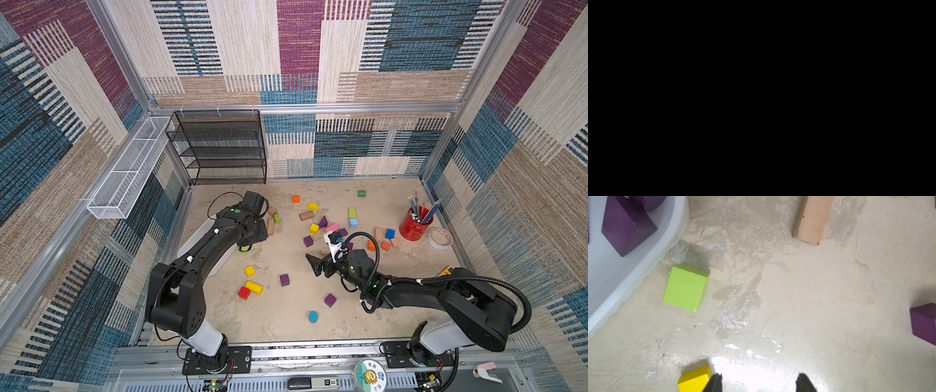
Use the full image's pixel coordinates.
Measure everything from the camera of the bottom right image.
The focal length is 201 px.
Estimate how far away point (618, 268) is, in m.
0.186
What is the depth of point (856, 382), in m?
0.224
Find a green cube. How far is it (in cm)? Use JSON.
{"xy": [686, 286], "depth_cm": 16.6}
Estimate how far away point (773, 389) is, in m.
0.214
